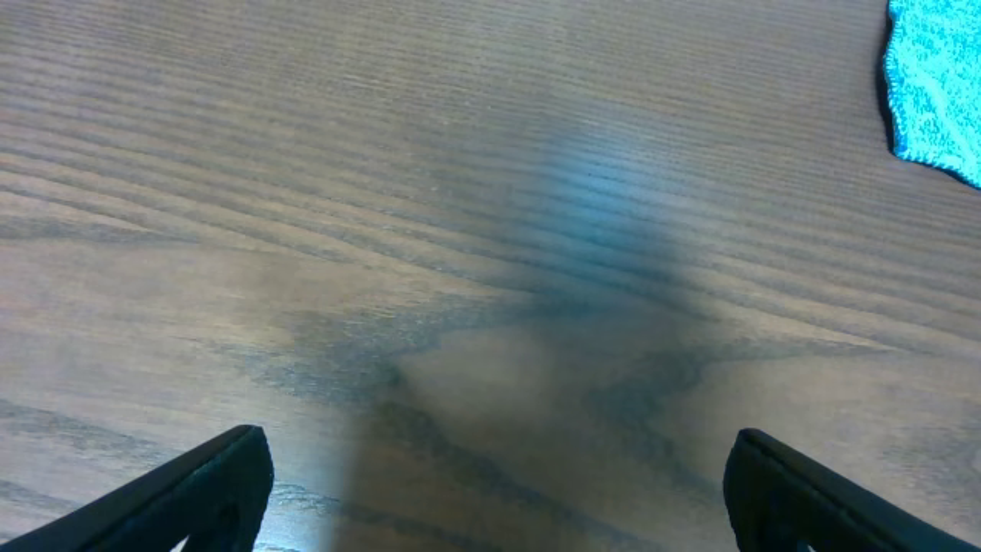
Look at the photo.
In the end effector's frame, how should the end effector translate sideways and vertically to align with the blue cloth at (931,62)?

right 20.2cm, up 6.1cm

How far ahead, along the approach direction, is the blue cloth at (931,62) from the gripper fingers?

approx. 17.8cm

